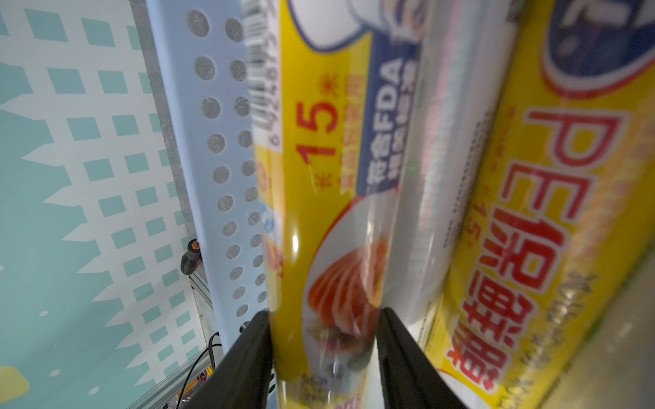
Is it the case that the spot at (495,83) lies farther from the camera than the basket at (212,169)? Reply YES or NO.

NO

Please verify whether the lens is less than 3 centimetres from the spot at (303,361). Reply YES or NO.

NO

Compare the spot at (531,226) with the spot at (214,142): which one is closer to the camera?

The spot at (531,226)

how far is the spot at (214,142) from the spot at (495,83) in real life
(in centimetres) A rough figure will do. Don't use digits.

Eleven centimetres

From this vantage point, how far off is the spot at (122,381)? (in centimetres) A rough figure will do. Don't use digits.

Forty-eight centimetres

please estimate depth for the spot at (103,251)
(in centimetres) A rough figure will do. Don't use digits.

Forty centimetres

